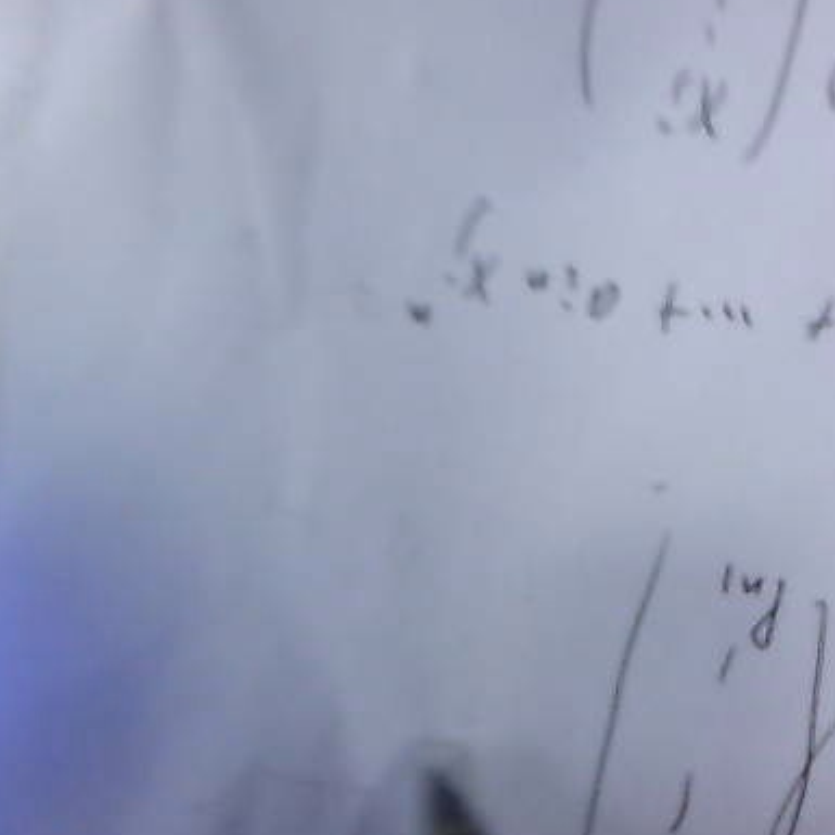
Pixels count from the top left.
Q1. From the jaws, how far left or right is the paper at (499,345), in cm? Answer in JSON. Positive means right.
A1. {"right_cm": 2.6}

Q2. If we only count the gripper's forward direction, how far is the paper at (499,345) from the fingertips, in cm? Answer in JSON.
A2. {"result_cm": 3.7}

